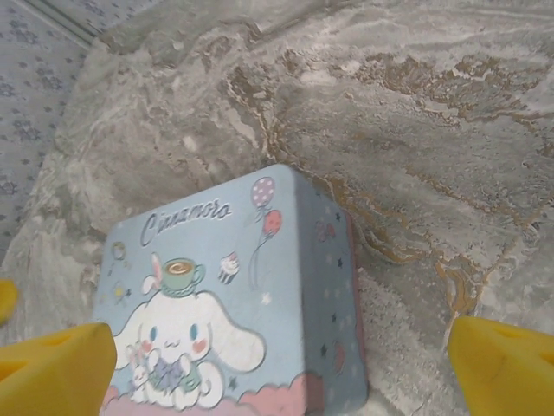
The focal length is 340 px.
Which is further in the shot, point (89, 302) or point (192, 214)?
point (89, 302)

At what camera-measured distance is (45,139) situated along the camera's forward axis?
68.9cm

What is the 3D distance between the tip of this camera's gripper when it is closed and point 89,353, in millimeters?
49

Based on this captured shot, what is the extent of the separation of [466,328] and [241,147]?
10.27 inches

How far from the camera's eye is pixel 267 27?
352 millimetres

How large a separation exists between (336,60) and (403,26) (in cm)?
5.6

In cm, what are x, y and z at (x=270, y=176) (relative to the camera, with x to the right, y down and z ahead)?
(-0.4, -1.7, 18.0)

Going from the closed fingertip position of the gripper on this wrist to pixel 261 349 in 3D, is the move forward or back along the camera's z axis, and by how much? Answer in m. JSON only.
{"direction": "forward", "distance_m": 0.059}

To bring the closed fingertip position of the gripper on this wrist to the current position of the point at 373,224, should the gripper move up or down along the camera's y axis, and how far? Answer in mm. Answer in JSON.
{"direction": "up", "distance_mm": 25}

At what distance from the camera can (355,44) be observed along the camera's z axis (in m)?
0.275

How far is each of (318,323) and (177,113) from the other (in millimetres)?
329

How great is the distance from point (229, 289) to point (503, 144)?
0.563ft

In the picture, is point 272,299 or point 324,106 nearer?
point 272,299

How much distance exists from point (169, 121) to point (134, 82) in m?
0.152

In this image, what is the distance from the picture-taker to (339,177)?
0.245m

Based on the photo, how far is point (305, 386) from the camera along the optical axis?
136 mm

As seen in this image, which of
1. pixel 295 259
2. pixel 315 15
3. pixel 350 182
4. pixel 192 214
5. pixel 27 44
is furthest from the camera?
pixel 27 44

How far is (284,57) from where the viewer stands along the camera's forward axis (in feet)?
1.053

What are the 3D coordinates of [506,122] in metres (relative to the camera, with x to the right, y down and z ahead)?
(0.131, -0.049, 0.192)

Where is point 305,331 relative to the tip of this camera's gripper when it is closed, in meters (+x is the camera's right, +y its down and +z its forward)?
(0.010, 0.017, 0.051)

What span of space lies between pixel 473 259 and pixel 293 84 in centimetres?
20.7

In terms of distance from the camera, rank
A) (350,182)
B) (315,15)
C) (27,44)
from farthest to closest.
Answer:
(27,44), (315,15), (350,182)

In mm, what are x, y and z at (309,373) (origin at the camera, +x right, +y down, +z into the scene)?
(13, 69, 140)

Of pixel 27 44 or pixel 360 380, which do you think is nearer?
pixel 360 380

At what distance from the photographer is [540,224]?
16.8 centimetres

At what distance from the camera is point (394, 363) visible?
188 millimetres

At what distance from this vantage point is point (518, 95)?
0.193 meters
